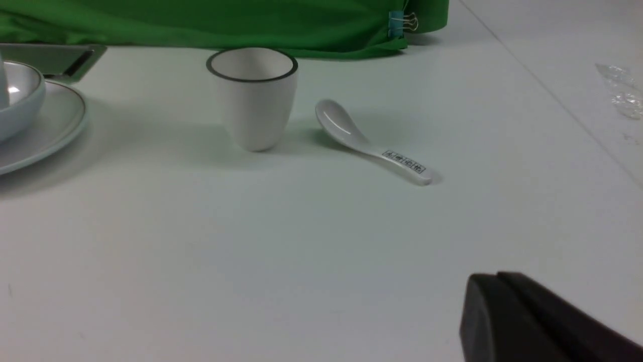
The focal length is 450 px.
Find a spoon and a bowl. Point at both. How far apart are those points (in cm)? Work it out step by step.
Spoon: at (338, 124), depth ≈ 42.9 cm
Bowl: at (25, 79), depth ≈ 41.1 cm
Gap across the image ≈ 28.4 cm
Depth gap = 42.9 - 41.1 = 1.8 cm
Distance = √(gap across the image² + depth gap²) = √(28.4² + 1.8²) = 28.5 cm
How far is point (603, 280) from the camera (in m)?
0.316
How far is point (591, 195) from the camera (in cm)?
39.4
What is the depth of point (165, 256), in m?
0.311
